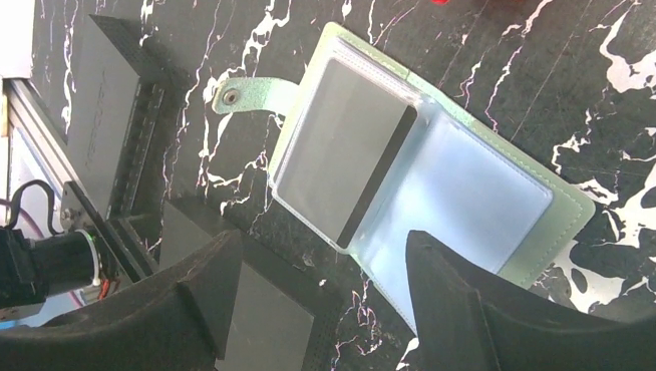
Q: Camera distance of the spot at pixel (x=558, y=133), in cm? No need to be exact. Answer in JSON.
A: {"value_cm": 17}
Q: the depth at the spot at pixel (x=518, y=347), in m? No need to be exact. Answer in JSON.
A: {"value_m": 0.06}
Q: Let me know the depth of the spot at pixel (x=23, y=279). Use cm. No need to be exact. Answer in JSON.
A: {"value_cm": 40}
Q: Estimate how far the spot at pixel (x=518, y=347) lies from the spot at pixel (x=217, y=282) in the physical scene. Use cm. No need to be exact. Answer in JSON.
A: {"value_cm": 8}
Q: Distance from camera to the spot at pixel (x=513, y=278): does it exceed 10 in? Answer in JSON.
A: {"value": false}
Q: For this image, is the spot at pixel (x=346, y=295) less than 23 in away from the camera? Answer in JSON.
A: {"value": true}
